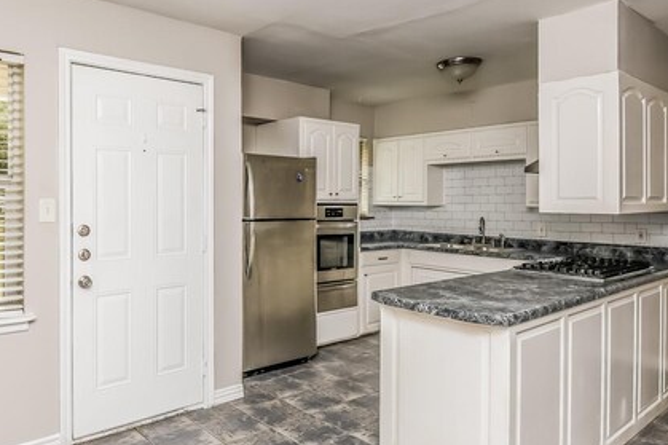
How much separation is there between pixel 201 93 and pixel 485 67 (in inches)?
97.8

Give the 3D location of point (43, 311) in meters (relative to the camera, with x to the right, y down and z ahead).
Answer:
(-1.53, 0.47, 2.60)

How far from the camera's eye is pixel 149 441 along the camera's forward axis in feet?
9.34

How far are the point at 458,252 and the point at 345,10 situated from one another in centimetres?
268

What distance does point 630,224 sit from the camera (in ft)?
14.8

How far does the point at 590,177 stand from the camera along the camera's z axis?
315cm

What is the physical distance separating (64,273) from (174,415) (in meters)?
1.15

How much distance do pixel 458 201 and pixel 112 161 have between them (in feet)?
12.8

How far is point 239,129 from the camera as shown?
3.48m

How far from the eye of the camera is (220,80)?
336cm

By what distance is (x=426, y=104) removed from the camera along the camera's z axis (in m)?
5.82

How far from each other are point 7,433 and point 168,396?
35.9 inches

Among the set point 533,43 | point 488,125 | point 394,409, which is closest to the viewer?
point 394,409

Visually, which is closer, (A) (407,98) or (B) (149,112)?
(B) (149,112)

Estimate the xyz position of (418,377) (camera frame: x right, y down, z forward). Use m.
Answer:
(0.36, 0.68, 2.38)

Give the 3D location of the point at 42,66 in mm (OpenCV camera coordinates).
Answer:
(-1529, -820, 2545)

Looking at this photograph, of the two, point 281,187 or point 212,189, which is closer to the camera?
point 212,189

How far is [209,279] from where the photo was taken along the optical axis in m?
3.34

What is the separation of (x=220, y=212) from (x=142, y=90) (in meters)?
0.94

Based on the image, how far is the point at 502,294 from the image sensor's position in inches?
98.2

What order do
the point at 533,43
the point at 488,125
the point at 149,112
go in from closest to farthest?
the point at 149,112
the point at 533,43
the point at 488,125

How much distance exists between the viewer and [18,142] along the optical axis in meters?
2.50

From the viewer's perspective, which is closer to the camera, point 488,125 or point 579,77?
point 579,77
